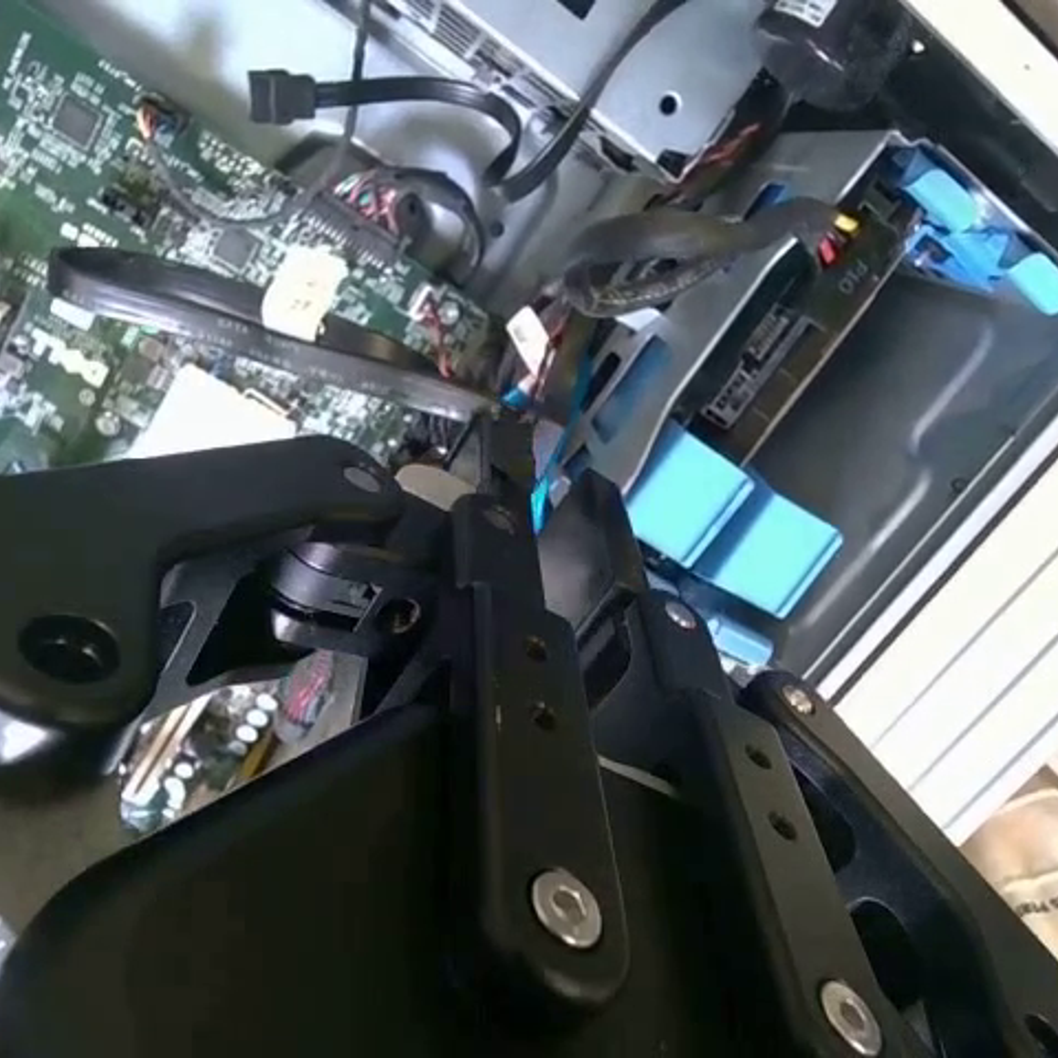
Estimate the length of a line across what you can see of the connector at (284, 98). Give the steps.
Real size ≈ 1.9 cm
Edge pixels: (250, 98), (316, 98)
Size in the image = 316 - 250 = 66 px
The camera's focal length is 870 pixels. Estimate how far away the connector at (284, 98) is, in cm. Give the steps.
Distance from the camera = focal length × real size / size in the image = 870 × 1.9 / 66 = 25.0 cm
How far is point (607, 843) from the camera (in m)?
0.071
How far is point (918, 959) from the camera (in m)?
0.088
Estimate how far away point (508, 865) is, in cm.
6.5
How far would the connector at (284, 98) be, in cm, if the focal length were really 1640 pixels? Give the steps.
Distance from the camera = focal length × real size / size in the image = 1640 × 1.9 / 66 = 47.2 cm
